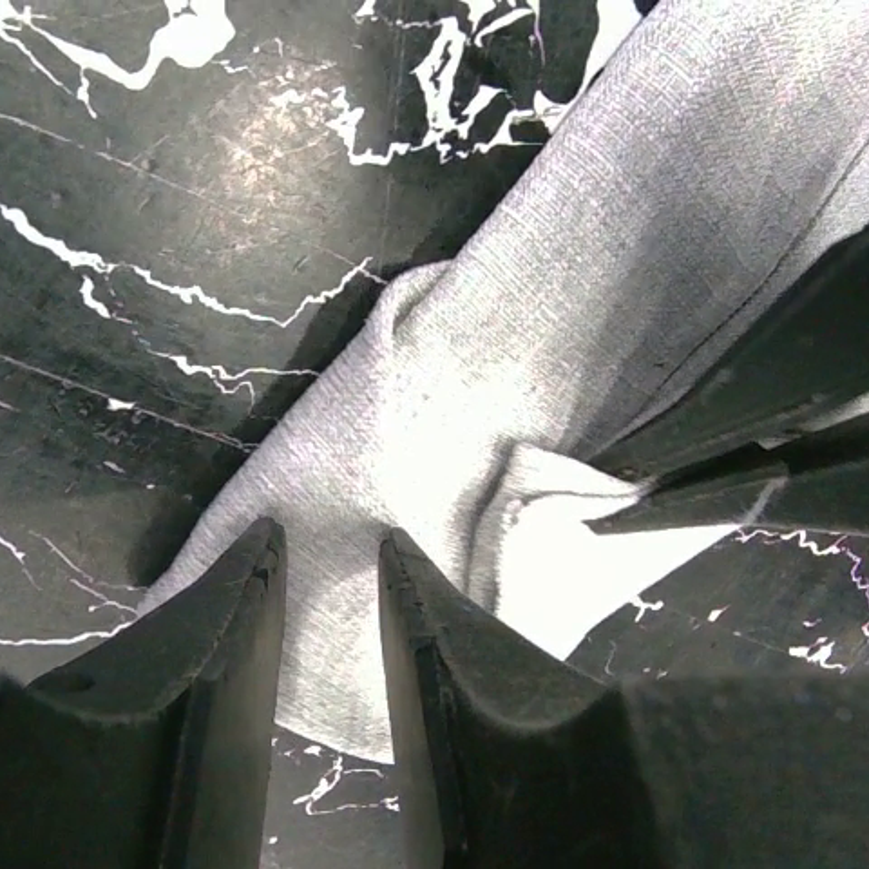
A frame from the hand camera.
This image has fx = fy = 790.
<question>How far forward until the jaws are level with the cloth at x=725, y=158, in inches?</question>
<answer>2.5 in</answer>
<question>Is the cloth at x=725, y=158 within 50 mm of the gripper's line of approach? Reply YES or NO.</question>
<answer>NO</answer>
